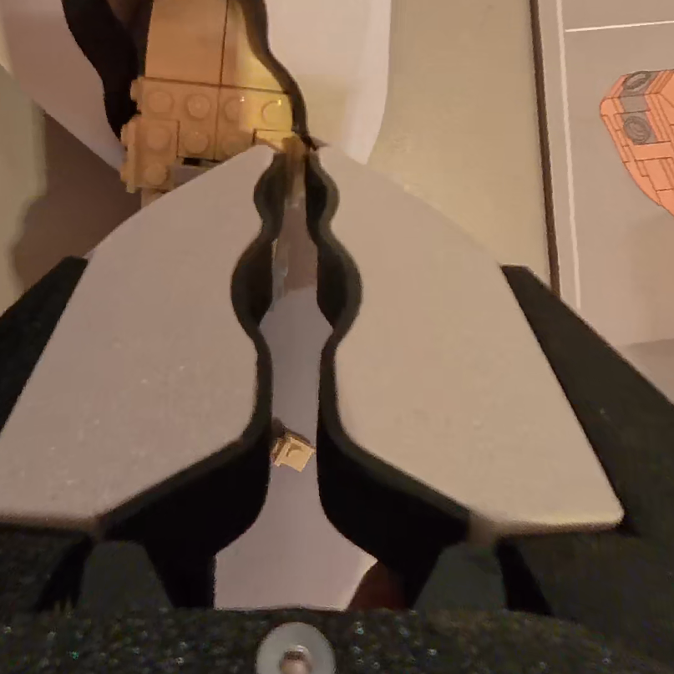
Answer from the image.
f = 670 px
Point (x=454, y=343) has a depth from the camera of 86 millimeters.
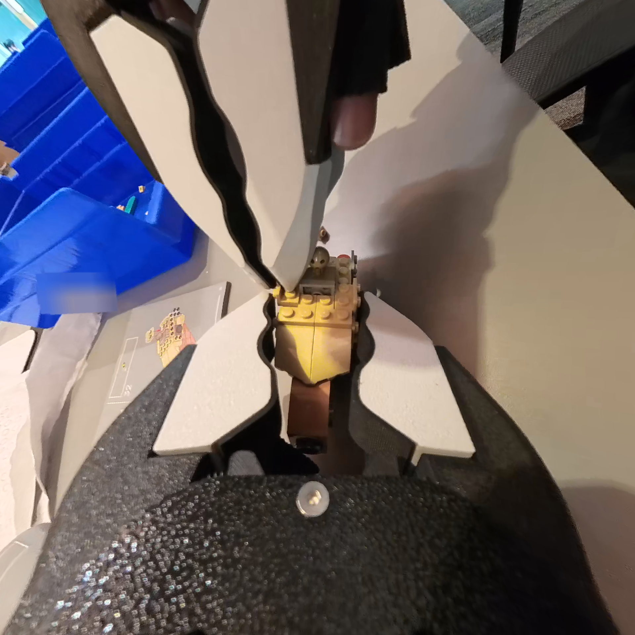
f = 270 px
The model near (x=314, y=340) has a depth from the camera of 112 millimeters.
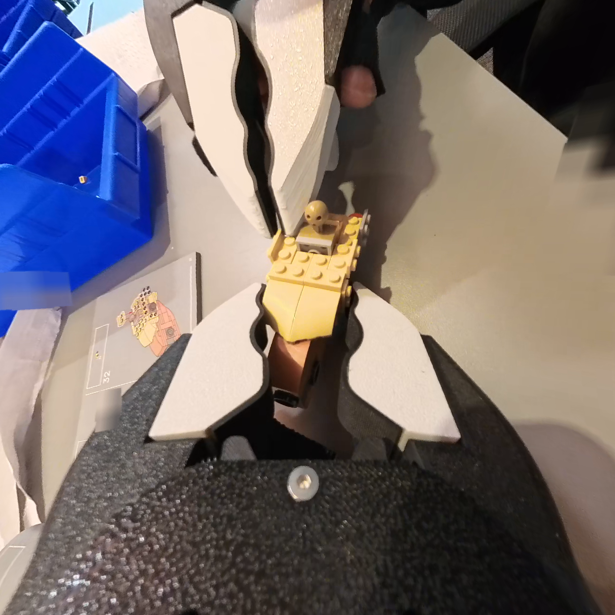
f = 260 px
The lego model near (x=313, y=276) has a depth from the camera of 106 millimeters.
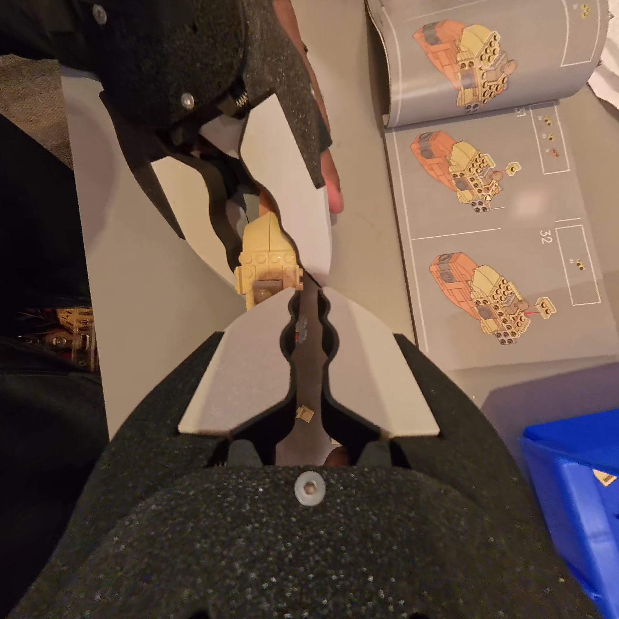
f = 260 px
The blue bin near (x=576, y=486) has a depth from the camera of 120 millimeters.
